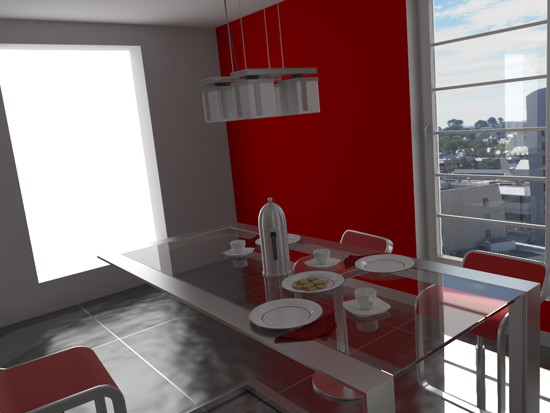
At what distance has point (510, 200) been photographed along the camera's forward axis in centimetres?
315

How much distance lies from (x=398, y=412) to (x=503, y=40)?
7.61 feet

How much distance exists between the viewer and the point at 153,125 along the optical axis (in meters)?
4.90

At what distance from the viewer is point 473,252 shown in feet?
7.54

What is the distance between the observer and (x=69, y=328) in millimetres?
4008

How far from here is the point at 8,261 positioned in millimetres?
4180

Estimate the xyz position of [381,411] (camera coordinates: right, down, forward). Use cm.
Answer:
(23, 44, 101)

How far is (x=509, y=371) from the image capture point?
4.86 feet

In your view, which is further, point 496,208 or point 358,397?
point 496,208

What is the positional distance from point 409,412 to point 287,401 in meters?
0.66

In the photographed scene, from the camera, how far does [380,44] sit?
11.8ft

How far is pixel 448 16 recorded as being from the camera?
325 cm

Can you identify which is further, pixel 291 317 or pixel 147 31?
pixel 147 31

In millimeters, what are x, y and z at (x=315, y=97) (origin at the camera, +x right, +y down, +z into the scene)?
(143, -387, 1685)

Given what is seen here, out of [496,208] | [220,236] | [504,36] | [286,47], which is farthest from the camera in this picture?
[286,47]

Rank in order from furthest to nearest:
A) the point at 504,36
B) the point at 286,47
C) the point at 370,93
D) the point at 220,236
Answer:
the point at 286,47
the point at 370,93
the point at 504,36
the point at 220,236

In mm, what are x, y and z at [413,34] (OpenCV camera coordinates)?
(995, -1234, 3426)

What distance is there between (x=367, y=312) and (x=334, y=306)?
4.9 inches

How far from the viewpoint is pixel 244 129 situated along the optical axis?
16.9 feet

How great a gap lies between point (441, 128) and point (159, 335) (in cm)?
264

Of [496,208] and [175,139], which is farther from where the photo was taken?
[175,139]

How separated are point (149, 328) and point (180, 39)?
9.73 feet

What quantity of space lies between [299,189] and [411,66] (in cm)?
163
